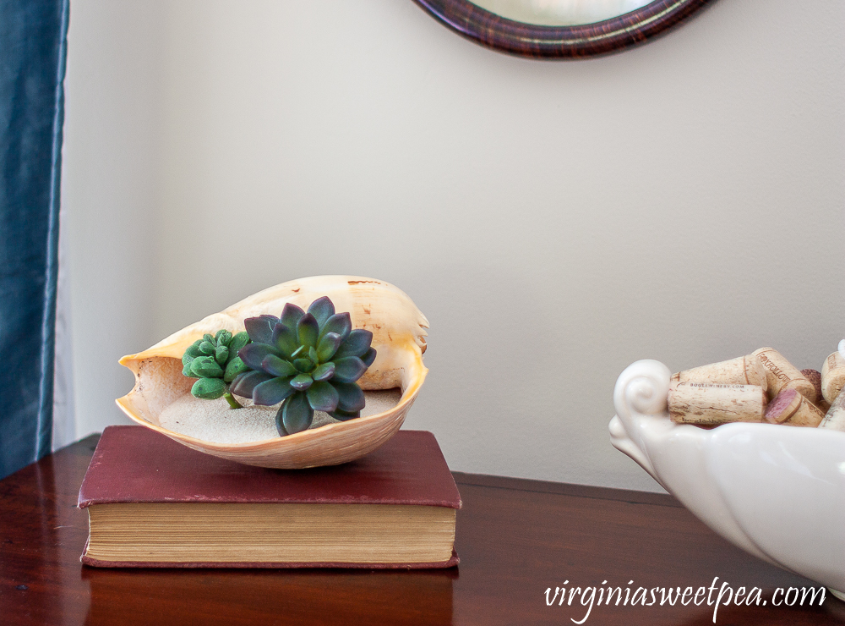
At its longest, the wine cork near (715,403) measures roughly five centimetres.
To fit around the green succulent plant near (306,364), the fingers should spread seven centimetres.
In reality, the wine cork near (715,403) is two centimetres wide.
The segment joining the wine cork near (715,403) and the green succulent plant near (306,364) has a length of twenty centimetres.
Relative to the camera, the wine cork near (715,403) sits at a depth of forty-four centimetres.
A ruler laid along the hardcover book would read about eighteen centimetres.
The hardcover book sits forty-four centimetres from the camera.
